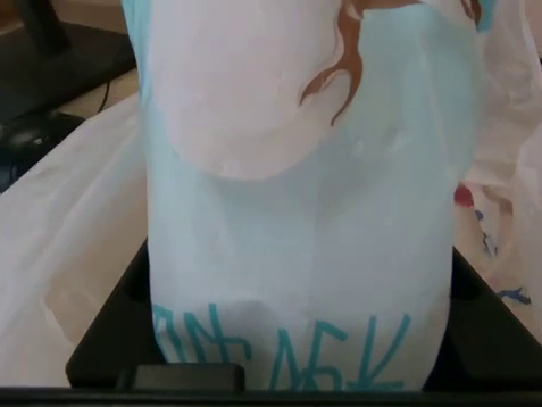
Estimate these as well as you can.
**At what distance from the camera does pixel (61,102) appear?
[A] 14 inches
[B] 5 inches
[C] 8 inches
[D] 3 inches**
[A]

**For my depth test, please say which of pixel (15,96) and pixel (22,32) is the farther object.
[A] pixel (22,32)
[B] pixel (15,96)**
[A]

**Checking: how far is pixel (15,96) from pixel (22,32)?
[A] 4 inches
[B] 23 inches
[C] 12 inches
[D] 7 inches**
[D]

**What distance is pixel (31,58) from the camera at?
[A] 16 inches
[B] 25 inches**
[A]

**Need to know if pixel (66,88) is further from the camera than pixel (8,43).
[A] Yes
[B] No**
[B]

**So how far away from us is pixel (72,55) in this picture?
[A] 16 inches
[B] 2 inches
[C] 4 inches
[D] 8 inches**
[A]

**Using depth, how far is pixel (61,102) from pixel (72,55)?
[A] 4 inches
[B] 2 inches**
[A]

